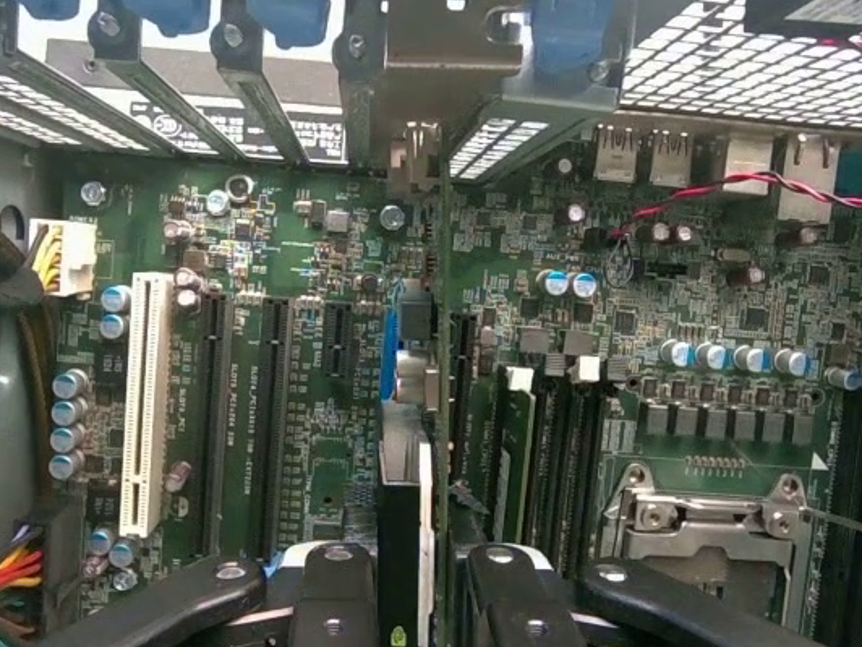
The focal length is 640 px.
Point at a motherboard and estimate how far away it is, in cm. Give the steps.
Position in the image: (650, 372)
Opposite edges: (61, 371), (847, 392)
Apparent size = sqrt((847 - 61)^2 + (392 - 371)^2) = 786 px
Actual size: about 27.4 cm
Depth = focal length * actual size / apparent size = 640 * 27.4 / 786 = 22.3 cm
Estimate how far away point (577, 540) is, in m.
0.22
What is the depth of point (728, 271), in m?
0.22
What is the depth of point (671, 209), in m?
0.21
